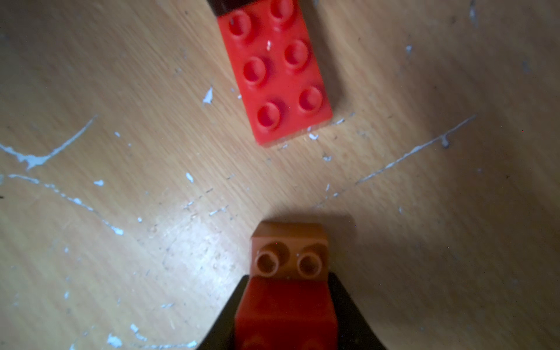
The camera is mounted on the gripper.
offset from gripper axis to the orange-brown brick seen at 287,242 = right by 2 millimetres / up by 29 millimetres
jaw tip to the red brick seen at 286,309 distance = 31 millimetres
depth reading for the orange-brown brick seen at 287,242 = 79 millimetres
